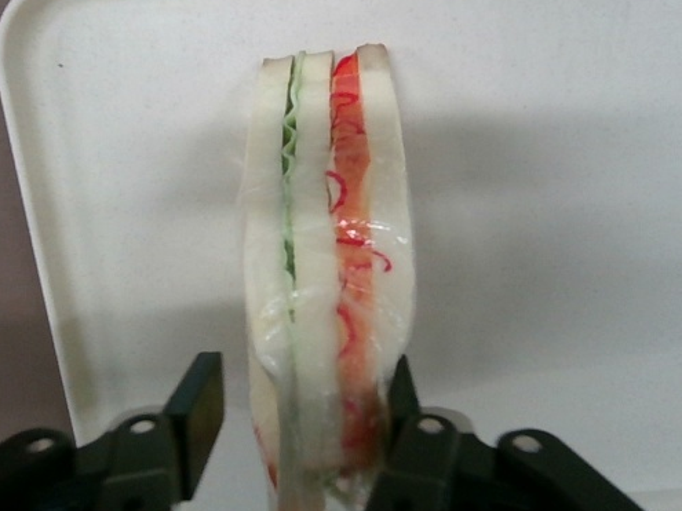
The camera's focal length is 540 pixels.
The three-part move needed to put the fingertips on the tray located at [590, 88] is 0.11 m right, 0.09 m up and 0.06 m forward.
